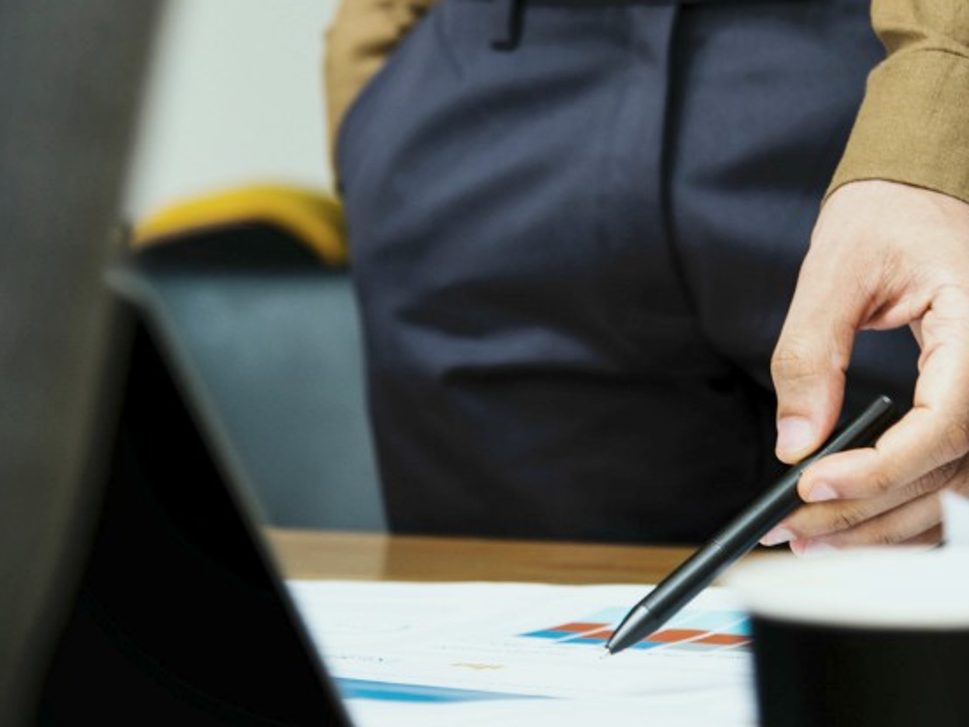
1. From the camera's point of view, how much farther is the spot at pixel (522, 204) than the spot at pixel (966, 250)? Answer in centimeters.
Approximately 31.8 centimeters
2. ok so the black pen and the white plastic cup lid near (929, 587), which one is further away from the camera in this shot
The black pen
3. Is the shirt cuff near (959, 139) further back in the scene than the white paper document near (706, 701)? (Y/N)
Y
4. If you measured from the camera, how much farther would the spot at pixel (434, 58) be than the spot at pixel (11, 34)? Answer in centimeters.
Approximately 107.5 centimeters
